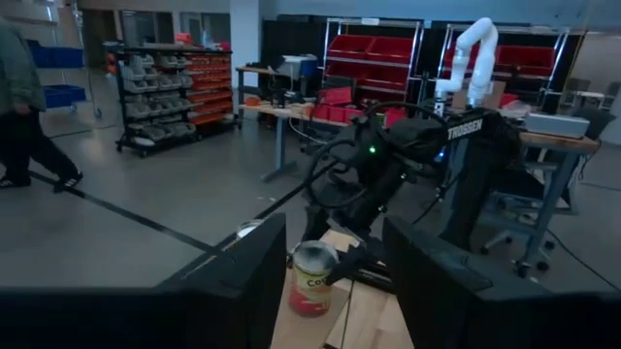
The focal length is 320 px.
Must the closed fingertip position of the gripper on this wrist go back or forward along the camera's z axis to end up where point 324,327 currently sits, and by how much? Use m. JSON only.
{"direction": "forward", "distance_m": 0.363}

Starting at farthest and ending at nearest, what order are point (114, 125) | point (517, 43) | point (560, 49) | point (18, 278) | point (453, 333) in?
point (114, 125), point (517, 43), point (560, 49), point (18, 278), point (453, 333)

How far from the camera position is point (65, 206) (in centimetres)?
273.2

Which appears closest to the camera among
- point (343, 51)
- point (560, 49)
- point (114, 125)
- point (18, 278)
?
point (18, 278)

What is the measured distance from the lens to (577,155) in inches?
73.34

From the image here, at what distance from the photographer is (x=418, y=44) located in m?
4.03

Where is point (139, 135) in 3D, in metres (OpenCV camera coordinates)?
(-2.316, -0.563, 4.176)

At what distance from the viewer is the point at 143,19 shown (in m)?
5.27

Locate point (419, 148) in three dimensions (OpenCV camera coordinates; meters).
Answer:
(0.153, -0.041, 0.449)

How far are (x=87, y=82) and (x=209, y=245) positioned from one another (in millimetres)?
4496

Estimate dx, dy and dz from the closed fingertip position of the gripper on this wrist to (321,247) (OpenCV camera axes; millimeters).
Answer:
(4, 90, 380)

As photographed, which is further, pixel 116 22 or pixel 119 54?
pixel 116 22

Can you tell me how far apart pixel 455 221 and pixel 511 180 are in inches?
87.27

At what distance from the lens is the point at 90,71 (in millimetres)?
5327

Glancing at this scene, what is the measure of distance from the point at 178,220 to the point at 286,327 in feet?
8.09

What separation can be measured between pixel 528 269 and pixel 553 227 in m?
1.02

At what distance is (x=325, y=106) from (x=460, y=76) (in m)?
1.28

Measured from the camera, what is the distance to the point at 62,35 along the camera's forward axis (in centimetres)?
472.3

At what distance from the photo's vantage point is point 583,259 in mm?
2436

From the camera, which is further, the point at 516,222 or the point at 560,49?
the point at 560,49

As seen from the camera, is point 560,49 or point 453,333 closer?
point 453,333

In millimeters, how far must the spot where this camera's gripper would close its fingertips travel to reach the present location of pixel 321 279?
378

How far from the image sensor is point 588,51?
14.122ft

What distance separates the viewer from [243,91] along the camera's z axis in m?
5.25

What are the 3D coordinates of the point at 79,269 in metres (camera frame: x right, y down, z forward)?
(-1.503, 0.597, 2.001)

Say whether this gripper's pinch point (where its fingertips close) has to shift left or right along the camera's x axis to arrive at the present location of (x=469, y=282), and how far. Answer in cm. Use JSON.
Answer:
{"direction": "right", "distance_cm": 2.1}

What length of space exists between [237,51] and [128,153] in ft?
8.35
